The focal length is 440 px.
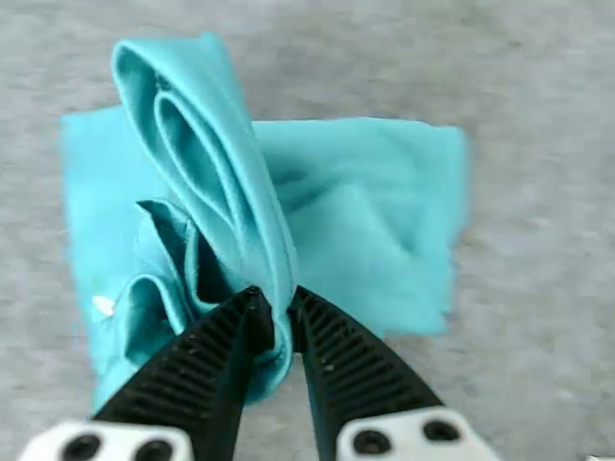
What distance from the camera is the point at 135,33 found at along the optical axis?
223 mm

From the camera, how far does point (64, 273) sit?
22.4 cm

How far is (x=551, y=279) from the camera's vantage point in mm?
274

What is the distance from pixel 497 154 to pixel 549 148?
3.4 centimetres

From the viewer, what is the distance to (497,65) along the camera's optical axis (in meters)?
0.26

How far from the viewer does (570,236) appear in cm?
27.4

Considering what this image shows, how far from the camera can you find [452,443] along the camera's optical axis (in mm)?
73

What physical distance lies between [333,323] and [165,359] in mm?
40

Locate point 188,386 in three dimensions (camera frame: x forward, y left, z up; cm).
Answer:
(8.8, 2.1, -3.2)

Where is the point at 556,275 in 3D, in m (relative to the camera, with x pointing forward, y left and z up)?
(0.274, -0.163, -0.031)

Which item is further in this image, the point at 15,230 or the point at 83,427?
the point at 15,230

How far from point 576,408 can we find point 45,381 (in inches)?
12.50

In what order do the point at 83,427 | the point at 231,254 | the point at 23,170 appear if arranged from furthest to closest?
the point at 23,170 > the point at 231,254 > the point at 83,427

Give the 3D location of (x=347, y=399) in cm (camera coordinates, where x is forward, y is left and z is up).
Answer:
(8.6, -1.0, -3.4)

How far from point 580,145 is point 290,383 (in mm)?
227

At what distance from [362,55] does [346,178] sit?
7.7 cm

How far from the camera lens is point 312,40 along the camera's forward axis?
9.43 inches

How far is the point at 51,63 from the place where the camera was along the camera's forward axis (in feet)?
0.72

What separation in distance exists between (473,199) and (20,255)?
250mm

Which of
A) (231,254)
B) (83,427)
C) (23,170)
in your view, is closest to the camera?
(83,427)

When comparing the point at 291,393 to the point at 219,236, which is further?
the point at 291,393

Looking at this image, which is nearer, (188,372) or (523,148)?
(188,372)

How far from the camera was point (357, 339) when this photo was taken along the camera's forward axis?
0.10 m
